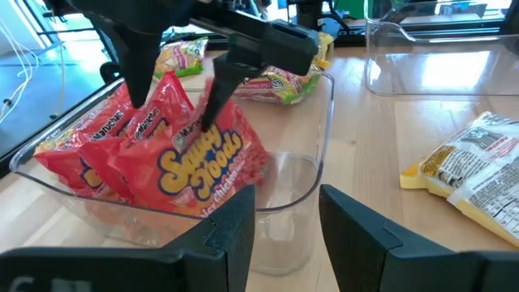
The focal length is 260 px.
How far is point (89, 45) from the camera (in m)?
3.714
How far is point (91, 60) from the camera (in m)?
3.376
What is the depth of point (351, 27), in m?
0.575
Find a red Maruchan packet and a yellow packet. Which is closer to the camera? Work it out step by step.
Red Maruchan packet: pixel (188, 166), depth ≈ 21.5 cm
Yellow packet: pixel (473, 148), depth ≈ 24.4 cm
Compare the depths: 21.5 < 24.4
Closer: red Maruchan packet
